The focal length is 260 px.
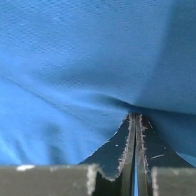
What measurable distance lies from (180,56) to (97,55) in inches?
2.43

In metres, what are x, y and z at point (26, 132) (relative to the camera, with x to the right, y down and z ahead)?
(-0.073, 0.035, 0.273)

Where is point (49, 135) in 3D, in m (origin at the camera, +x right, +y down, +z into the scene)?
(-0.049, 0.038, 0.266)

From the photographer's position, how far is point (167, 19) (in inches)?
6.48

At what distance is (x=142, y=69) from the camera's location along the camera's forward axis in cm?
18.2

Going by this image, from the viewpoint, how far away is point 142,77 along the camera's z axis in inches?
7.26

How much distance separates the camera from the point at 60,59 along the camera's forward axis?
8.18 inches

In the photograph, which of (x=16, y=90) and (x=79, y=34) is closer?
(x=79, y=34)

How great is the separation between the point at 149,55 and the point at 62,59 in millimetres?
71

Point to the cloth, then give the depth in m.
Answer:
(55,53), 0.208 m

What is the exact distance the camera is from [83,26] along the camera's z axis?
187 millimetres

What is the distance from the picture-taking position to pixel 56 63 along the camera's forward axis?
0.211 m

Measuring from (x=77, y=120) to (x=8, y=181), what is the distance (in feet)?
0.691

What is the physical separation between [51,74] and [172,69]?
0.340 feet

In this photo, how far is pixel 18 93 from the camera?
0.848 feet

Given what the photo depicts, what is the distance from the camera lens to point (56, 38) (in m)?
0.202

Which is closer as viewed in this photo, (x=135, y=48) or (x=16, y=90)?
(x=135, y=48)
